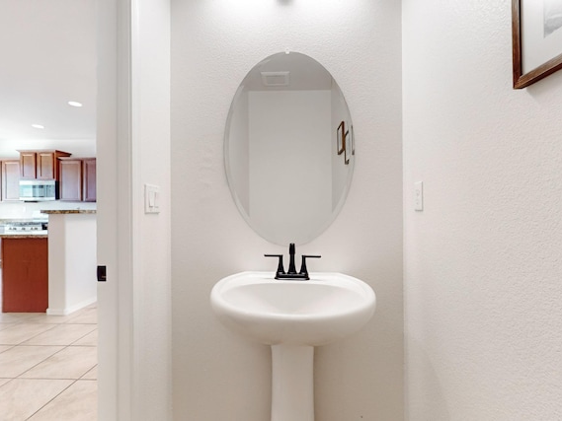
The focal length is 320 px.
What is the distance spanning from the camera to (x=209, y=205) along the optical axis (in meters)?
1.57

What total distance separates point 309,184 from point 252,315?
2.52ft

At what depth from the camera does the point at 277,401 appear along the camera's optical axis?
4.21ft

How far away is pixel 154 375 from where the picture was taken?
4.49 ft

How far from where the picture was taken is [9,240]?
11.9 ft

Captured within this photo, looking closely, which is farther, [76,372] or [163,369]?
[76,372]

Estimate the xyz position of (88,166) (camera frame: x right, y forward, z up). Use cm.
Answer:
(-392, 657, 90)

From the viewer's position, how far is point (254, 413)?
1.54 meters

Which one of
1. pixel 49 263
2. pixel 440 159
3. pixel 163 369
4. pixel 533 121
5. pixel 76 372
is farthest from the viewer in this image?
pixel 49 263

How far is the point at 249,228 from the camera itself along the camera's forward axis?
157cm

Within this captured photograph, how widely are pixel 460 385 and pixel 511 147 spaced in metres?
0.74

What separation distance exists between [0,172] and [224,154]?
7.72 metres

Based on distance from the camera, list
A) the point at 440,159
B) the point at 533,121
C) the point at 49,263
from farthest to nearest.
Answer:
the point at 49,263 > the point at 440,159 > the point at 533,121

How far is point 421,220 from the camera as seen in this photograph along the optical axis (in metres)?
1.32

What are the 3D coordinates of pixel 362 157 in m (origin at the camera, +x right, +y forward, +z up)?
(0.39, 1.54, 0.26)

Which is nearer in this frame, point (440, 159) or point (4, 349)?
point (440, 159)

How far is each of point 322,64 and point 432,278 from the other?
1094 mm

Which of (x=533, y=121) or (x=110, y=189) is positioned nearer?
(x=533, y=121)

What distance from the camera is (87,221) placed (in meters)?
3.87

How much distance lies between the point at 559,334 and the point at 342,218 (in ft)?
3.20

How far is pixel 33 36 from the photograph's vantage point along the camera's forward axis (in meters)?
2.83

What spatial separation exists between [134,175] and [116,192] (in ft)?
0.29

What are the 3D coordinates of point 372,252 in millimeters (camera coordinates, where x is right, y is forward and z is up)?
(437, 1521, -202)
